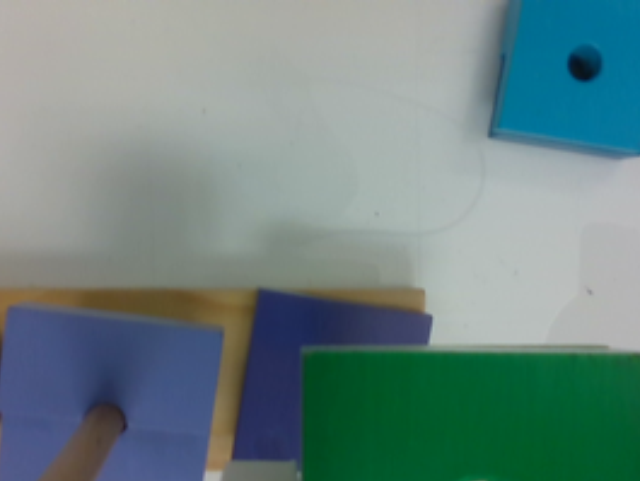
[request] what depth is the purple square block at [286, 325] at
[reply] Approximately 12.9 inches.
